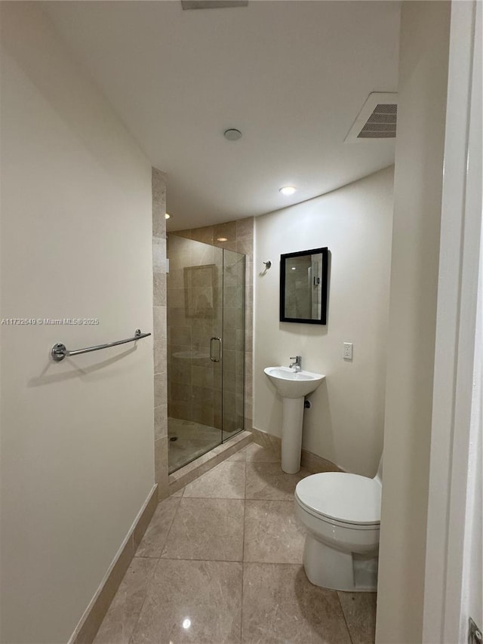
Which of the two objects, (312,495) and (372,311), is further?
(372,311)

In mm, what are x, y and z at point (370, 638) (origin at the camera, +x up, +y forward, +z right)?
(-1313, 1076, 534)

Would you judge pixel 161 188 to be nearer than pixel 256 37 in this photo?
No

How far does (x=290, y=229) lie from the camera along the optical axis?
7.68 feet

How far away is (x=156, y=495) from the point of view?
1.77 metres

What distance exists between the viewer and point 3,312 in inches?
27.7

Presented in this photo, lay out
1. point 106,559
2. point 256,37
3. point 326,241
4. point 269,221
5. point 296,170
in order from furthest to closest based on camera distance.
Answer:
point 269,221 → point 326,241 → point 296,170 → point 106,559 → point 256,37

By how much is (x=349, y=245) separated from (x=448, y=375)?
164cm

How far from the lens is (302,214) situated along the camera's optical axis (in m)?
2.25

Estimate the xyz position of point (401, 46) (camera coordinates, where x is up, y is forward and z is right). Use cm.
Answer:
(81, 76, 47)

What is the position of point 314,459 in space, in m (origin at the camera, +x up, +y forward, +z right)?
(-1.17, 2.21, 0.62)

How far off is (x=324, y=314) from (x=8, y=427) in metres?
1.94

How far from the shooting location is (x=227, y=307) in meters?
2.68

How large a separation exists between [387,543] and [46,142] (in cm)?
162

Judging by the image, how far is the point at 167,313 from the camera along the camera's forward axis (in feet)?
7.60

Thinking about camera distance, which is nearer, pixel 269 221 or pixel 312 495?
pixel 312 495

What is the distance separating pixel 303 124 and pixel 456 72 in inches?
37.0

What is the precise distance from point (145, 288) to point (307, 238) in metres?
1.41

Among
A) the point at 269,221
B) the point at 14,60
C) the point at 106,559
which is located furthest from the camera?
the point at 269,221

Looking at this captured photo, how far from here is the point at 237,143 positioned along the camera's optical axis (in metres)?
1.43

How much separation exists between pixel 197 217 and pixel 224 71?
1.74 meters

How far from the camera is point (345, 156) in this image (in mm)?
1550

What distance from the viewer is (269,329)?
8.32 feet
